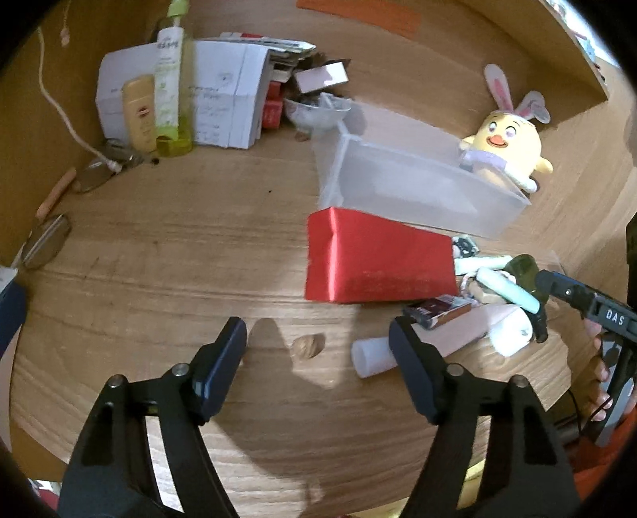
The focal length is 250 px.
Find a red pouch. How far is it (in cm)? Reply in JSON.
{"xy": [363, 258], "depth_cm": 14.3}
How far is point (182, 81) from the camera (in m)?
0.185
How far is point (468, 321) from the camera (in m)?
0.143
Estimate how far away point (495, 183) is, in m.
0.273
